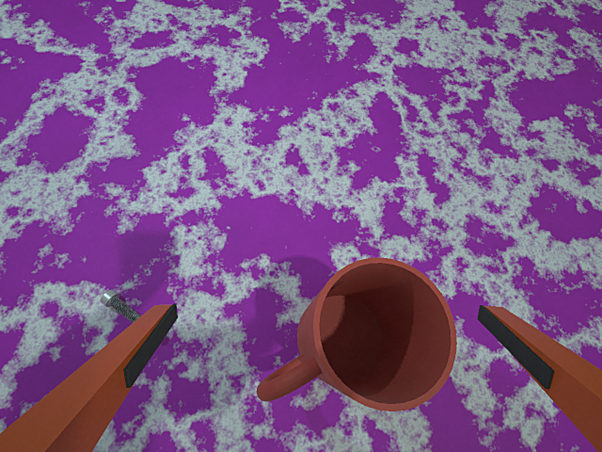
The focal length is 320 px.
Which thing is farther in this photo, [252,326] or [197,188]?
[197,188]

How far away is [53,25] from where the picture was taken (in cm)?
36.0

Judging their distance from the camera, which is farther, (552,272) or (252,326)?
(552,272)

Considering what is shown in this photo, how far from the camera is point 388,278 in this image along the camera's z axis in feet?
0.639

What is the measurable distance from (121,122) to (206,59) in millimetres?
118

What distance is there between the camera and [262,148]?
32.4cm

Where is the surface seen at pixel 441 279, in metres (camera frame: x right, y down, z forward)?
(0.127, 0.048, 0.290)

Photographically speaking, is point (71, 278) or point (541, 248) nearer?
point (71, 278)

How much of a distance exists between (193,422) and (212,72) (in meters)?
0.337

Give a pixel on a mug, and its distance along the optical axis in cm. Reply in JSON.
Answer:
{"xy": [372, 338], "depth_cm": 26.2}

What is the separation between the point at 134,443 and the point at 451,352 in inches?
8.82

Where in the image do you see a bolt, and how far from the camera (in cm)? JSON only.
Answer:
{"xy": [118, 305], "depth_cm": 25.0}

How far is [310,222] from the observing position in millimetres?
299

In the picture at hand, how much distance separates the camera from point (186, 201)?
297mm

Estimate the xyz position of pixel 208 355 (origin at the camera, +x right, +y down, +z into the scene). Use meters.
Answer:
(-0.073, 0.102, 0.251)

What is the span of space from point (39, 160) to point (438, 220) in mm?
384

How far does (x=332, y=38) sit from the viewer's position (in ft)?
1.277

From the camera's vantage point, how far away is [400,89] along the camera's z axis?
36.8 centimetres

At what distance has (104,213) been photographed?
0.286 meters
